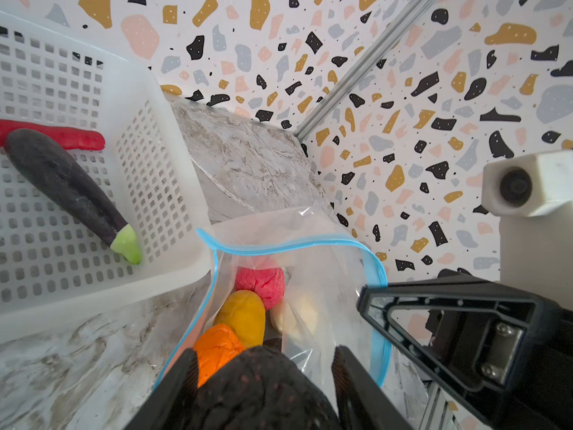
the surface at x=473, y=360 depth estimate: 0.13 metres
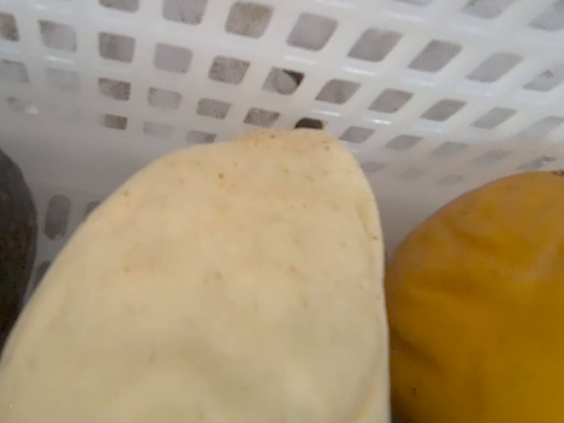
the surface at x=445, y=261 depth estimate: 0.10 metres
